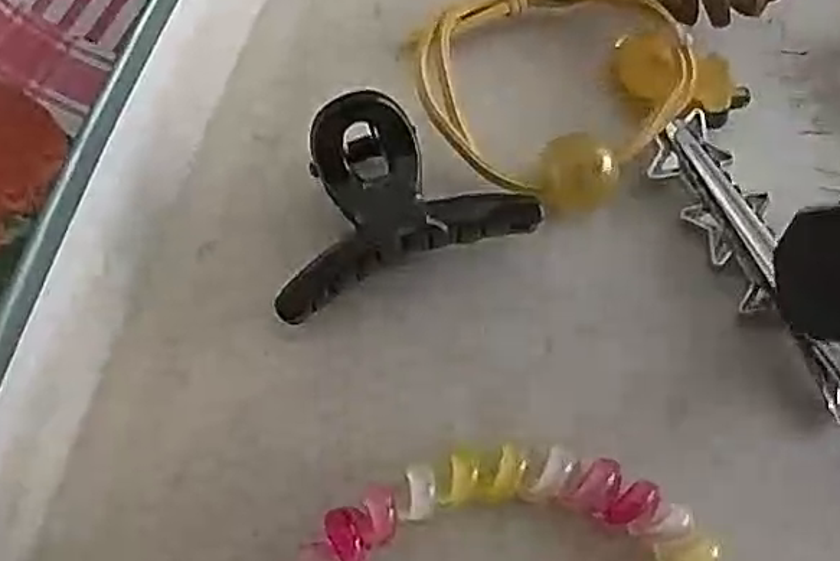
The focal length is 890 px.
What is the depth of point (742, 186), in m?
0.146
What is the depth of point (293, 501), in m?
0.136
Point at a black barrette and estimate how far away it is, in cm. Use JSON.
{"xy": [365, 143], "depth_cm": 13.6}
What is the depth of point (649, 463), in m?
0.134
